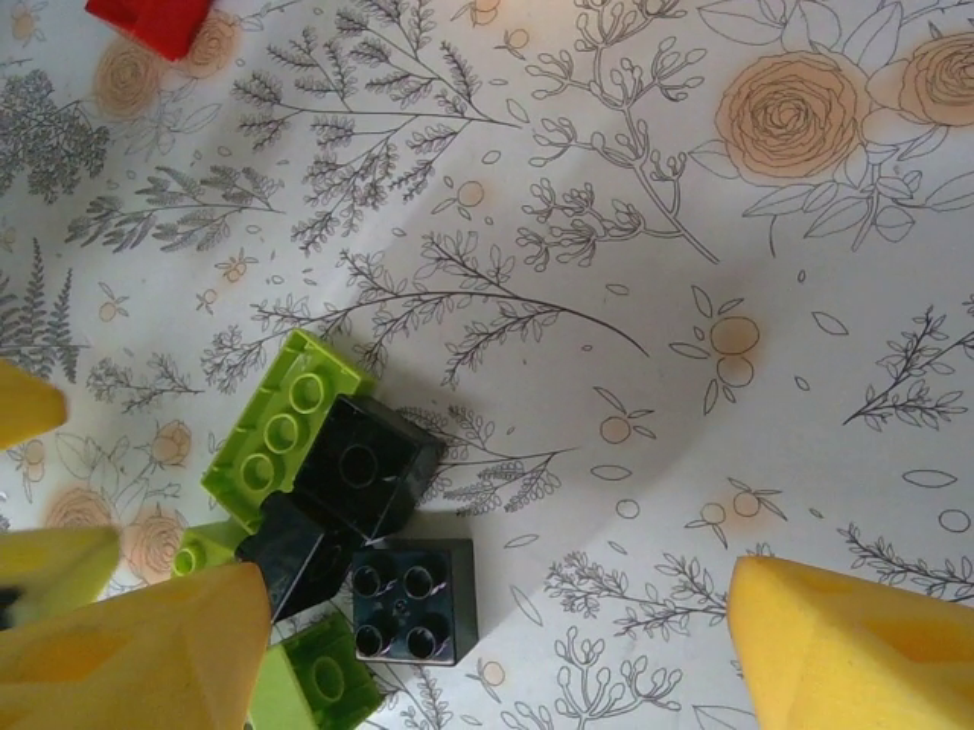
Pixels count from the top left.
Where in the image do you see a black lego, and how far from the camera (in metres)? (414, 601), 0.166 m
